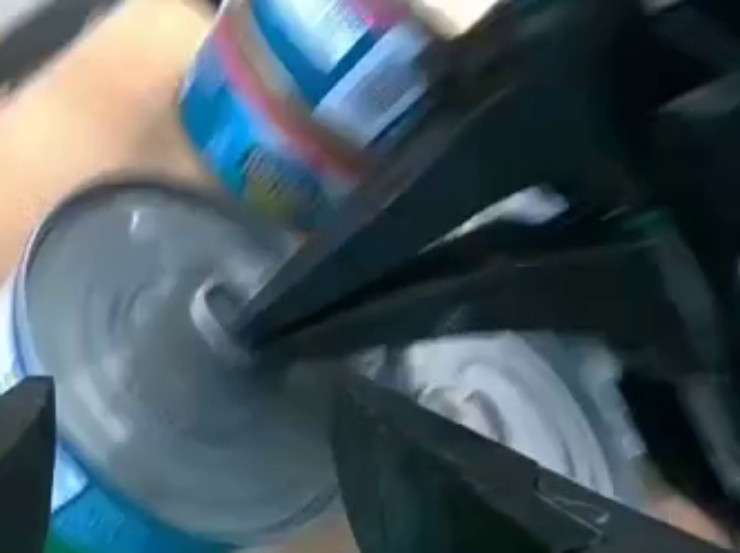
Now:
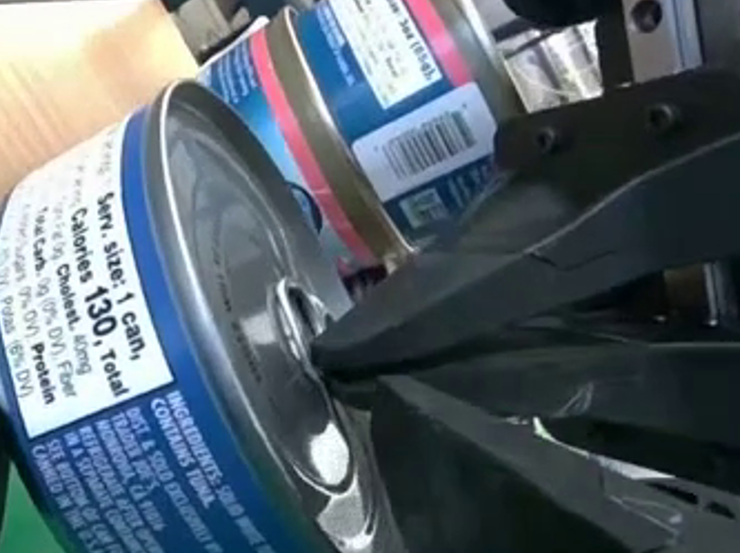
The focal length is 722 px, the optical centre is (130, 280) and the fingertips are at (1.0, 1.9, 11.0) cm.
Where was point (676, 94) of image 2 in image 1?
[481, 43]
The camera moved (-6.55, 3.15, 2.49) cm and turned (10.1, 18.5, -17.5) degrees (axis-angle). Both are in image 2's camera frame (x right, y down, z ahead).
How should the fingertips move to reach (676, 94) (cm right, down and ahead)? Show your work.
In image 1: (481, 43)
Lens distortion: small
Corrected for the turn = (481, 43) rotated by (-10.1, -18.5, 17.5) degrees = (249, 261)
Disparity in x = 249 - 676 = -427 px
Pixels from centre = 249 - 130 = 119 px
Depth = (focal length · move right - pixels from centre · move ahead) / disparity = (722 · (-6.55) - 119 · 2.49) / (-427) = (-4729.1 - 296.31) / (-427) = -5025.41 / (-427) = 11.8 cm
Right of the camera = (x - centre x) · depth / focal length = (676 - 130) · 11.8 / 722 = 8.9 cm
Down from the camera = (y - centre y) · depth / focal length = (94 - 280) · 11.8 / 722 = -3.0 cm
Offset = (right, down, depth) - fingertips = (8.9, -3.0, 11.8) - (1.0, 1.9, 11.0) = (7.9, -4.9, 0.8) cm
Would the fingertips close on that exact spot? no
